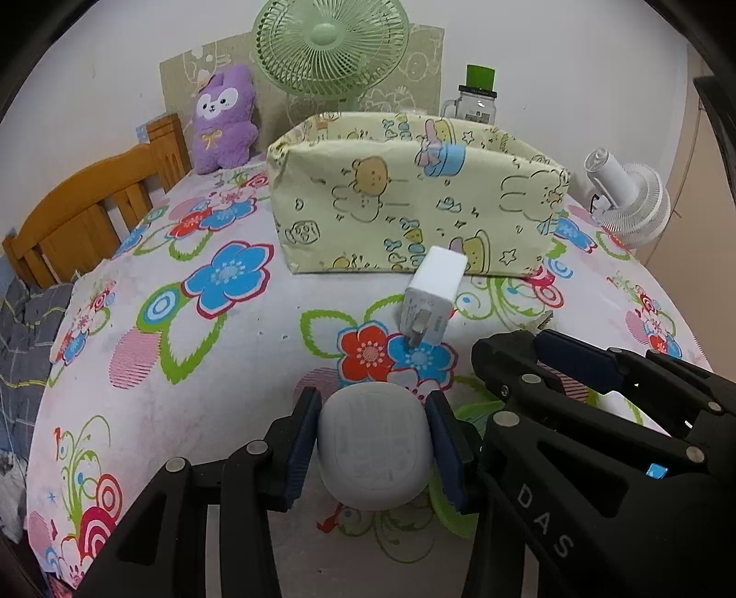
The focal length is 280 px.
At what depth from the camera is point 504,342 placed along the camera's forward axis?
13.6 centimetres

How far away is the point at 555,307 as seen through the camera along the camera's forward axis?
189 mm

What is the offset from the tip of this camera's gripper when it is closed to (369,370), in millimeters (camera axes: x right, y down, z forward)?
(-1, -7, 27)

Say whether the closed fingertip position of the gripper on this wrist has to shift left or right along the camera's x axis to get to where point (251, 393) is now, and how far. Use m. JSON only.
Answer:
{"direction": "left", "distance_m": 0.067}

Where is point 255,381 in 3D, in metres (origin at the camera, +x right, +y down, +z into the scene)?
(-0.066, 0.034, 0.151)

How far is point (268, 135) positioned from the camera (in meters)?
0.47

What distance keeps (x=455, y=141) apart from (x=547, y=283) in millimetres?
173

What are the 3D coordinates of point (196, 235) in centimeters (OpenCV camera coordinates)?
(-19.5, -9.6, 26.2)

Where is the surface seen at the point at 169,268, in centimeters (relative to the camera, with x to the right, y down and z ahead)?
(-20.0, -5.3, 22.5)

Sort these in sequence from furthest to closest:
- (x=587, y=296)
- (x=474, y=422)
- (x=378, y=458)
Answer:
(x=587, y=296) > (x=474, y=422) > (x=378, y=458)

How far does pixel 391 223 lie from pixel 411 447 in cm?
13.2

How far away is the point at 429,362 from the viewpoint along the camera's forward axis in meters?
0.16

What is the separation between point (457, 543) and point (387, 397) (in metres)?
0.08

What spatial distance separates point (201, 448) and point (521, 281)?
0.25 m

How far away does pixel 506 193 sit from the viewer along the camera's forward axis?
0.15 meters

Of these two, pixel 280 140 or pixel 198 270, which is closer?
pixel 280 140

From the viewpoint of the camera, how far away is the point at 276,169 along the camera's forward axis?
13.9cm

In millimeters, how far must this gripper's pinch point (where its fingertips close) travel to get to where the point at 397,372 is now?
30

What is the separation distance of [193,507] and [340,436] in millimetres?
58

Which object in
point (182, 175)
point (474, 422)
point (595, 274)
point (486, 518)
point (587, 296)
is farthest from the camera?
point (182, 175)

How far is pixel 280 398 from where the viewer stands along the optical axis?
0.14 m

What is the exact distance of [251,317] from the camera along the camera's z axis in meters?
0.18

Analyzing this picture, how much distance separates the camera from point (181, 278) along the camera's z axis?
214 mm

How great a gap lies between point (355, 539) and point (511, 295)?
0.19 meters

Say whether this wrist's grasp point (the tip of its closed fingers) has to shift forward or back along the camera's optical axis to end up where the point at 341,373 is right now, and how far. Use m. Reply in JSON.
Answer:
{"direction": "forward", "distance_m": 0.025}

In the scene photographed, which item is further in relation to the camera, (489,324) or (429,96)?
(429,96)

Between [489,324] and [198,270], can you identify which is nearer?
[489,324]
